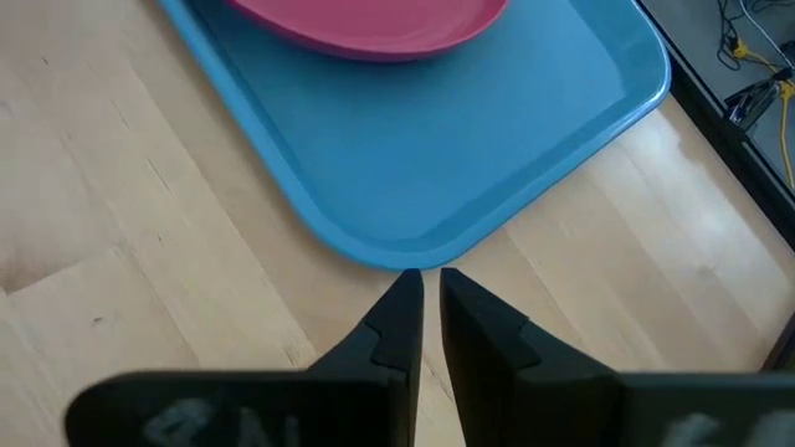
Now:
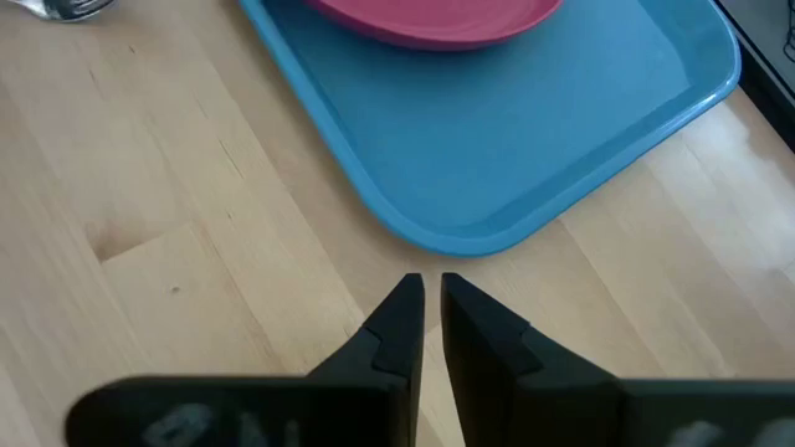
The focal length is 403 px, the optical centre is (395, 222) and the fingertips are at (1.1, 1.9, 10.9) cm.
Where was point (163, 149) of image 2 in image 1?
[82, 168]
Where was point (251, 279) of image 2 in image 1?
[185, 305]
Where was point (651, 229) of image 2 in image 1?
[592, 233]
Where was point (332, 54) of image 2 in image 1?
[266, 61]
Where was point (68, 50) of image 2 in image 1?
out of view
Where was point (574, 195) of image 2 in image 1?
[518, 203]
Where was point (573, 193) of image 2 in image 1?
[517, 201]
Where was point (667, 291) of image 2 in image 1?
[608, 294]
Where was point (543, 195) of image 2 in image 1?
[486, 205]
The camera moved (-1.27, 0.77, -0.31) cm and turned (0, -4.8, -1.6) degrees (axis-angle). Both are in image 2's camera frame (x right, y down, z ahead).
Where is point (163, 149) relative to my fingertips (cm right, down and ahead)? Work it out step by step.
Match in image 1: (82, 168)
Lens distortion: small
Corrected for the turn = (82, 168) rotated by (0, 4.8, 1.6) degrees = (134, 163)
Disparity in x = 134 - 163 = -29 px
Pixels from centre = 134 - 395 = -261 px
Depth = (focal length * move right - pixels from centre * move ahead) / disparity = (403 * (-1.27) - (-261) * (-0.31)) / (-29) = (-511.81 - 80.91) / (-29) = -592.72 / (-29) = 20.4 cm
Right of the camera: about -11.9 cm
Down from the camera: about -3.8 cm
Offset = (right, down, depth) - fingertips = (-11.9, -3.8, 20.4) - (1.1, 1.9, 10.9) = (-13.0, -5.7, 9.5) cm
Between the fingers? no
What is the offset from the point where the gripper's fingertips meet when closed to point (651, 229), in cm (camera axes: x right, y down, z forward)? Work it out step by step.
Match in image 1: (592, 233)
Lens distortion: small
Corrected for the turn = (592, 233) rotated by (0, 4.8, 1.6) degrees = (635, 240)
Disparity in x = 635 - 651 = -16 px
Pixels from centre = 635 - 395 = 240 px
Depth = (focal length * move right - pixels from centre * move ahead) / disparity = (403 * (-1.27) - 240 * (-0.31)) / (-16) = (-511.81 - (-74.4)) / (-16) = -437.41 / (-16) = 27.3 cm
Right of the camera: about 17.5 cm
Down from the camera: about 0.4 cm
Offset = (right, down, depth) - fingertips = (17.5, 0.4, 27.3) - (1.1, 1.9, 10.9) = (16.4, -1.5, 16.4) cm
Between the fingers? no
